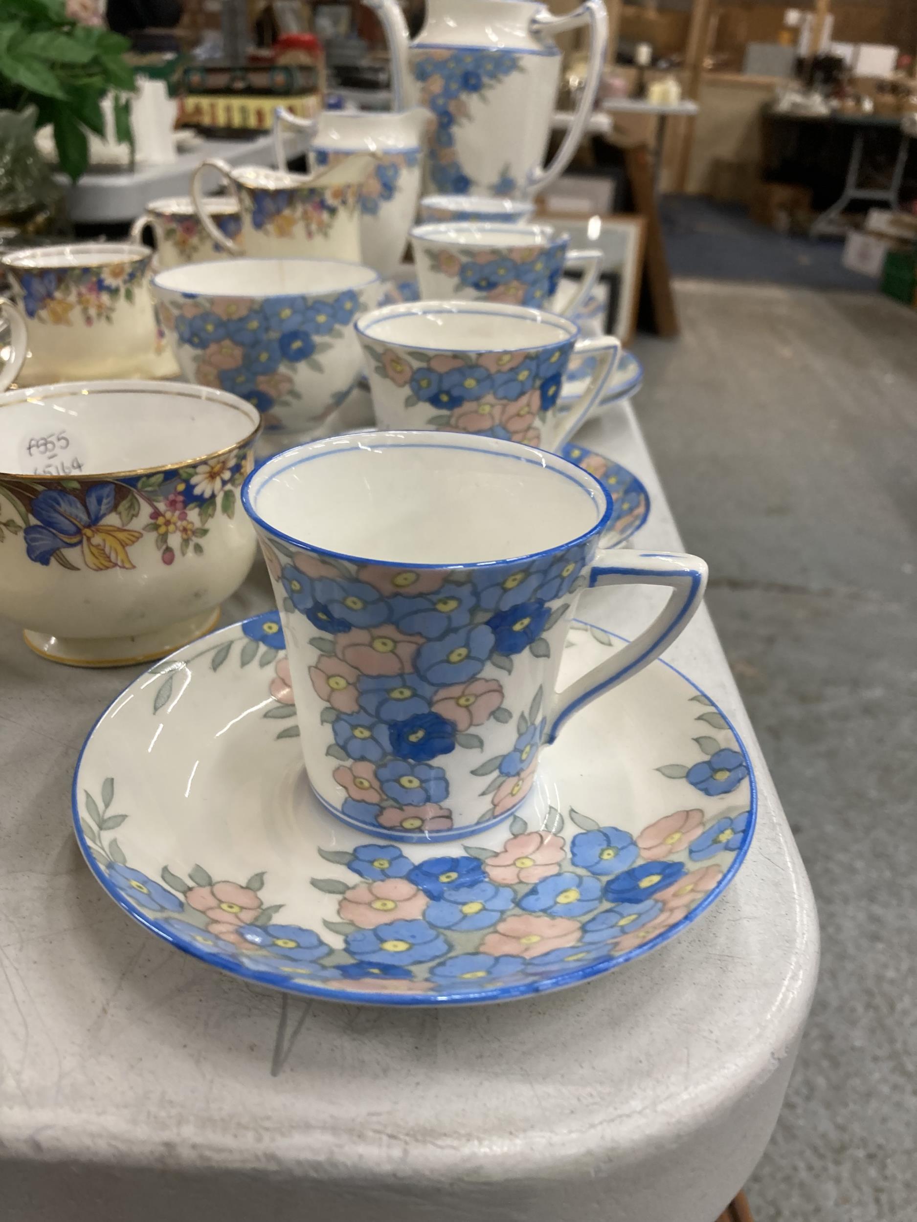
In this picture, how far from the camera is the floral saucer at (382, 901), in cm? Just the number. 26.1
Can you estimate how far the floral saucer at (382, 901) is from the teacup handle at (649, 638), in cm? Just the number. 7.6
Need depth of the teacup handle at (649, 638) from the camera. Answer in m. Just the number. 0.278
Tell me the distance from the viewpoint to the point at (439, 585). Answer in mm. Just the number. 247
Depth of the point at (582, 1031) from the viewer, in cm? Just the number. 24.7
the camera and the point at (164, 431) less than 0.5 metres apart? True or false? true
